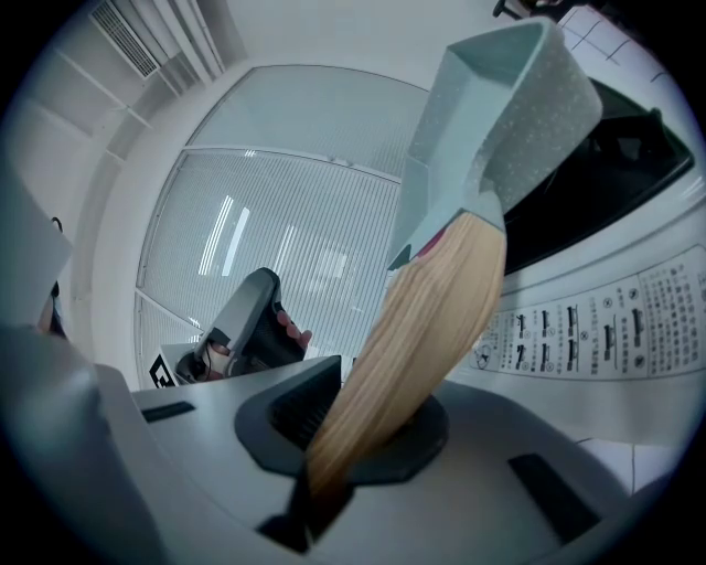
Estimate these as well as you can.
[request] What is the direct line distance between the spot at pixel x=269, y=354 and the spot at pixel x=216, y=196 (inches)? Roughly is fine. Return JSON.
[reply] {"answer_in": 43}
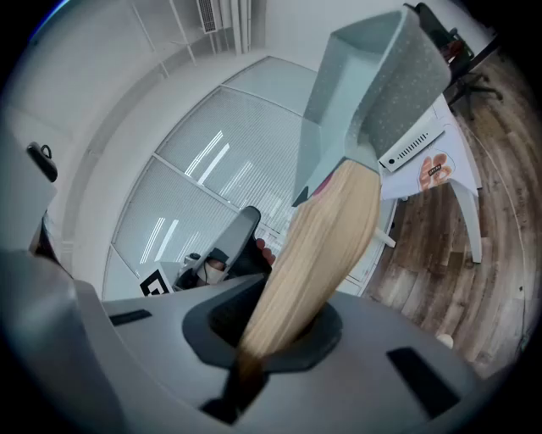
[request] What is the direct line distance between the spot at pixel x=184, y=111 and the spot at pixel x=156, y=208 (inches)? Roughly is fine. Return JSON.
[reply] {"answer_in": 43}
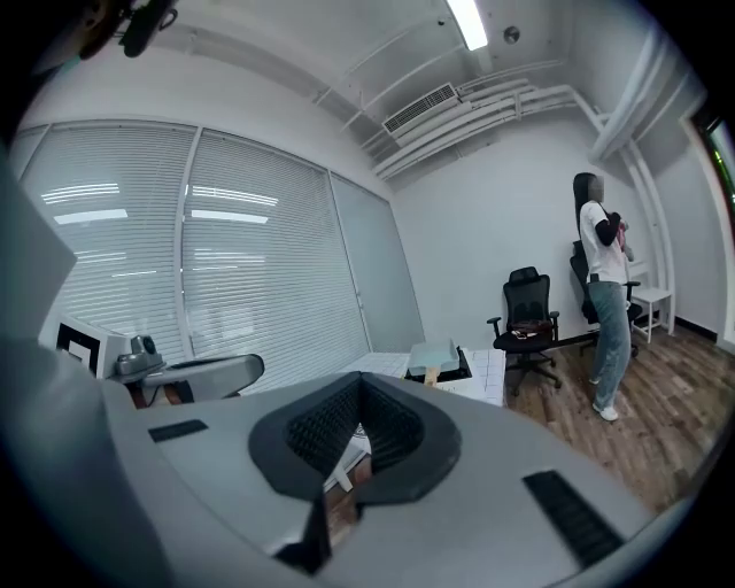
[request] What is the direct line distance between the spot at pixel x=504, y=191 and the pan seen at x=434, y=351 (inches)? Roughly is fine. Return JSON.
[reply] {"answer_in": 86}
